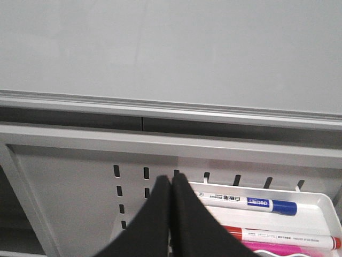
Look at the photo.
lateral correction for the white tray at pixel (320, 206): Right
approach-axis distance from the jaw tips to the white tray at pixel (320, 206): 18 centimetres
